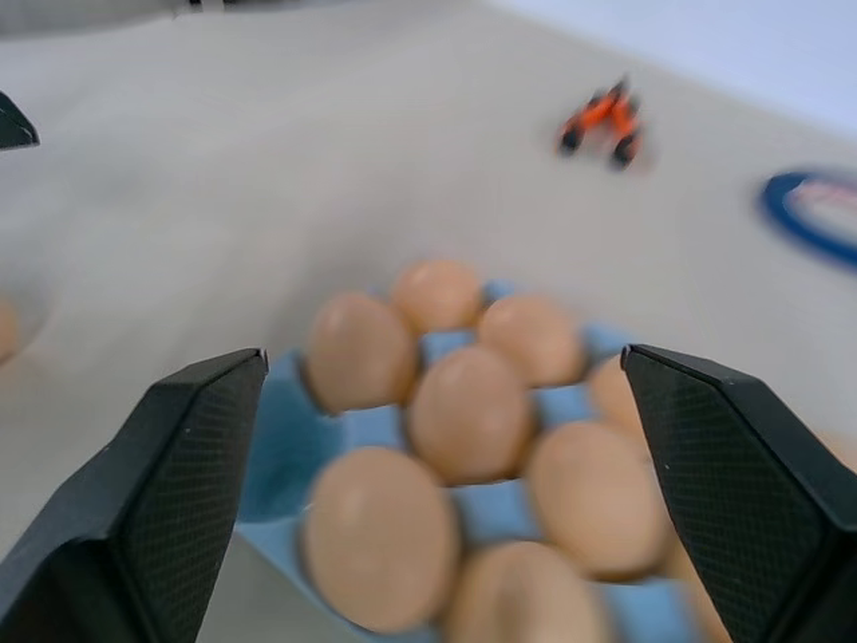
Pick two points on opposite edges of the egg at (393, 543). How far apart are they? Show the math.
Real span ≈ 3.9 cm
Edges: (305, 524), (458, 557)
Apparent span = √((458 − 305)² + (557 − 524)²) = 157 px
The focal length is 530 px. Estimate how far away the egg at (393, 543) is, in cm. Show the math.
Depth = focal length × real span ÷ apparent span = 530 × 3.9 ÷ 157 = 13.2 cm
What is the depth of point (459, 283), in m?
0.21
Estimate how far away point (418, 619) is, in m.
0.12
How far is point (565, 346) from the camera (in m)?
0.19
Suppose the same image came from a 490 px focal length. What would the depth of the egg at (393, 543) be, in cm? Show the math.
Depth = focal length × real span ÷ apparent span = 490 × 3.9 ÷ 157 = 12.2 cm
